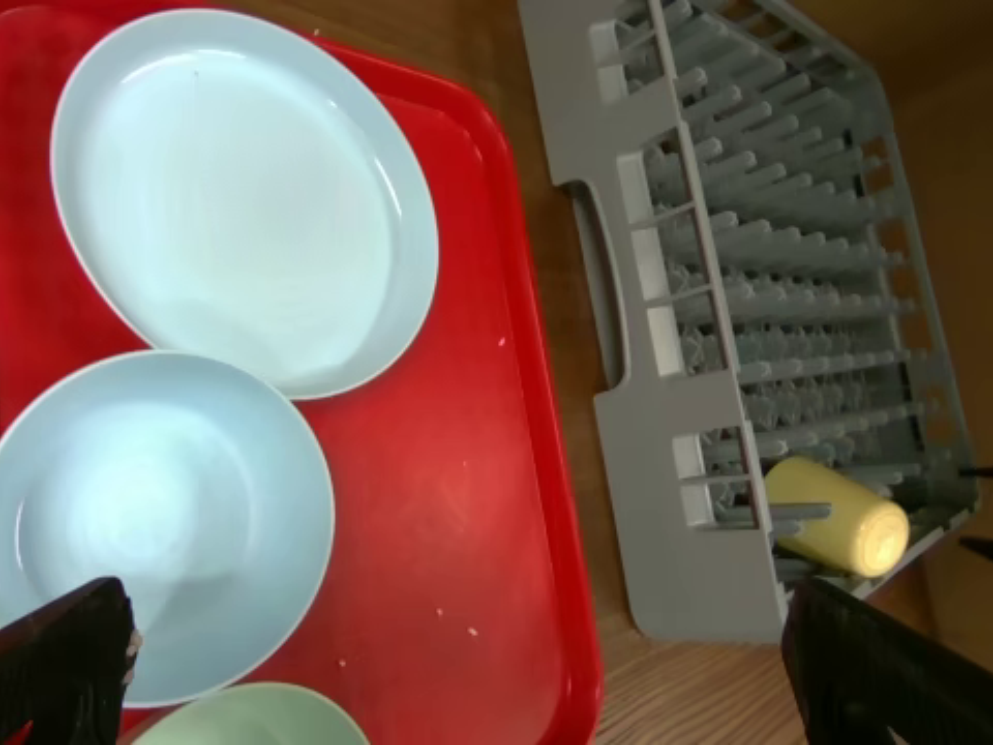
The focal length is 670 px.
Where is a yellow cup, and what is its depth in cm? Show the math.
Position in the image: (857, 541)
Endpoints: (815, 560), (849, 480)
Span in the image = √((849 - 815)² + (560 - 480)²) = 87 px
Real span ≈ 6.3 cm
Distance from the camera = focal length × real span / span in the image = 670 × 6.3 / 87 = 48.5 cm
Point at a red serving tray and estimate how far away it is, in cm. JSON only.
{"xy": [443, 640], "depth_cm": 34.5}
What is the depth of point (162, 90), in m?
0.30
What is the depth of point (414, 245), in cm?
36.4
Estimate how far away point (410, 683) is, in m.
0.33
